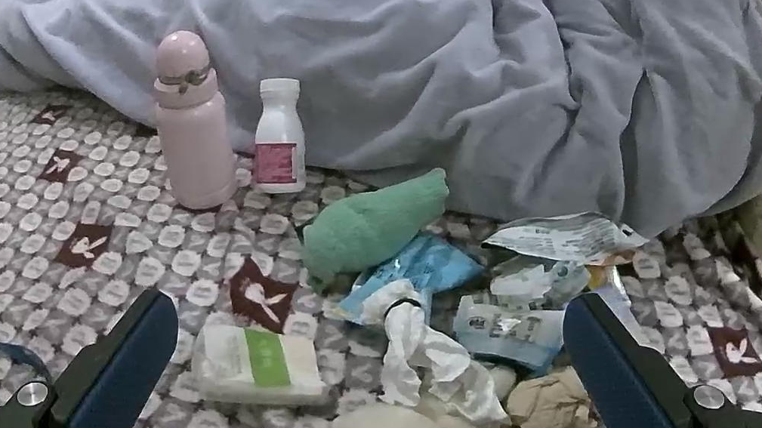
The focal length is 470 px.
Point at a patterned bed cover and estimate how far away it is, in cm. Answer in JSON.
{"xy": [18, 218], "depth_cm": 38.1}
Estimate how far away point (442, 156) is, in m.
0.394
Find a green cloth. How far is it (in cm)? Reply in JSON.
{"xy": [358, 232], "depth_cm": 34.6}
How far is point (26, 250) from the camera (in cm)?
34.7
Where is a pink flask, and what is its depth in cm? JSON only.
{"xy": [189, 116], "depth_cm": 37.6}
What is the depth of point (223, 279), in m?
0.353
